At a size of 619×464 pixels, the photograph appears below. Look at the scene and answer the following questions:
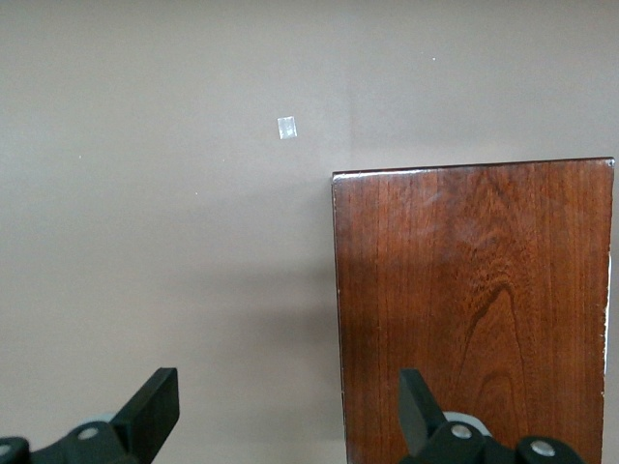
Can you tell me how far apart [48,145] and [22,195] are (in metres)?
0.089

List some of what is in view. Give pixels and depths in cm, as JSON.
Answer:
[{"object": "mahogany box", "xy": [474, 309], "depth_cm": 35.7}]

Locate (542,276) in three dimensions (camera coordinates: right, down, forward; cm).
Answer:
(21.7, 3.9, 35.2)

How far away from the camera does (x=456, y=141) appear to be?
53.7 cm

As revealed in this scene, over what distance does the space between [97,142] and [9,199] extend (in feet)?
0.549

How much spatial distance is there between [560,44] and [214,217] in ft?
1.798

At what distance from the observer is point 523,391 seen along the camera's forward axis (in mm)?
367

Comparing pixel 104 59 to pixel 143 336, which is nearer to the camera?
pixel 104 59

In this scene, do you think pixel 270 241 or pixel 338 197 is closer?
pixel 338 197

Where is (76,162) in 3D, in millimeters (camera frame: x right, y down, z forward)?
(-353, -110, 557)

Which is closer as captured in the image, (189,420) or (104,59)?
(104,59)

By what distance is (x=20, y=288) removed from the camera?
586 mm

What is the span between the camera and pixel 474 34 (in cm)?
51.7

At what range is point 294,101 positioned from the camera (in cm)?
53.6

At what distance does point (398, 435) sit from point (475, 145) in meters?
0.398

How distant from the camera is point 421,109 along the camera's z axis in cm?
53.3

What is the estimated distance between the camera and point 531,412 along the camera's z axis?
370mm

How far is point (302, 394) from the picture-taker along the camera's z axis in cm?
59.5
